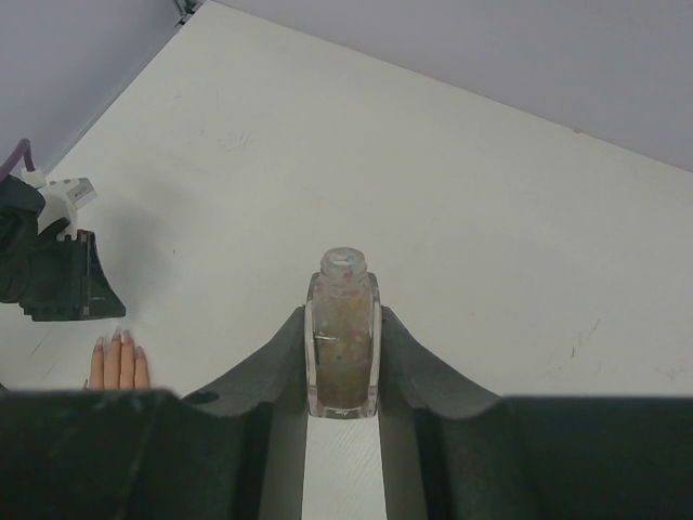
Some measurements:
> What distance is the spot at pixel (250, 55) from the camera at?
About 0.718 m from the camera.
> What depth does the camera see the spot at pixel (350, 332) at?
0.113 m.
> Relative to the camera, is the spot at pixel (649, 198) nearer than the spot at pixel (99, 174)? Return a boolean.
true
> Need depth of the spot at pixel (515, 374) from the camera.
Roughly 0.481 m.
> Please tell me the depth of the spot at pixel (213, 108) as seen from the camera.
Roughly 0.686 m.
